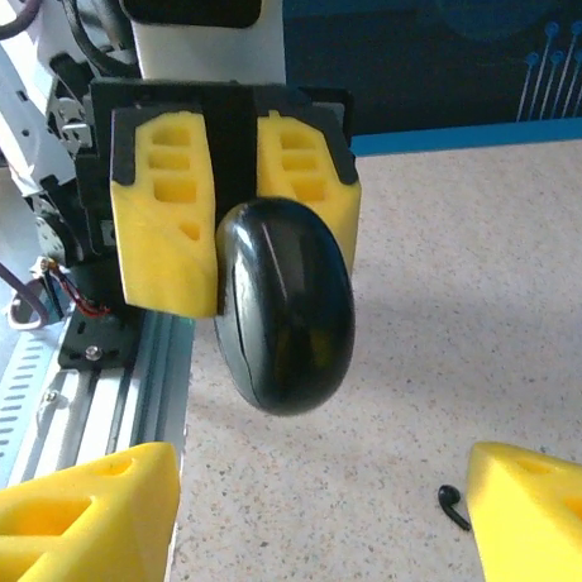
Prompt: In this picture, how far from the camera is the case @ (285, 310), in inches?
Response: It's roughly 3.7 inches from the lens.

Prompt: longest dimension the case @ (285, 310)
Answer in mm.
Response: About 46 millimeters.

